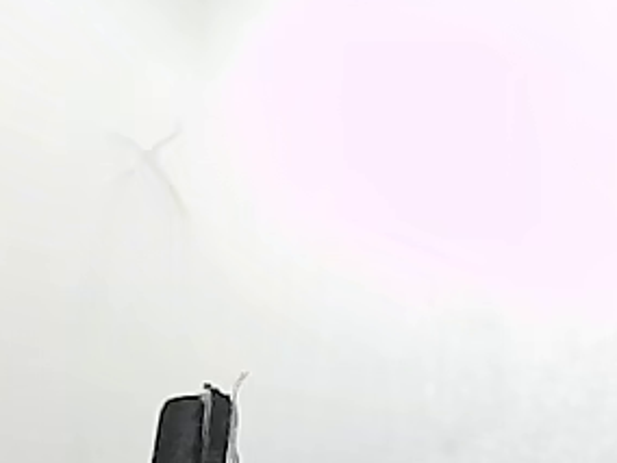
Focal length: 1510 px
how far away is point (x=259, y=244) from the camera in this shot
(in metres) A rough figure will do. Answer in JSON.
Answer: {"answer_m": 0.23}
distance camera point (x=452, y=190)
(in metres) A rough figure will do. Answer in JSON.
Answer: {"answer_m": 0.24}
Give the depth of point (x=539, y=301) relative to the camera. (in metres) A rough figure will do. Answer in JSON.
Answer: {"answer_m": 0.23}
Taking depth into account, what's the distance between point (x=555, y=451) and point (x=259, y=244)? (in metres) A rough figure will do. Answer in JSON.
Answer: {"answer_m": 0.06}
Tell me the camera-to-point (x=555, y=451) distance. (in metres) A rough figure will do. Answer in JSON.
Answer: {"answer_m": 0.22}
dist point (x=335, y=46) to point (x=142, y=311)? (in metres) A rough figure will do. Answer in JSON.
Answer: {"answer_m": 0.05}
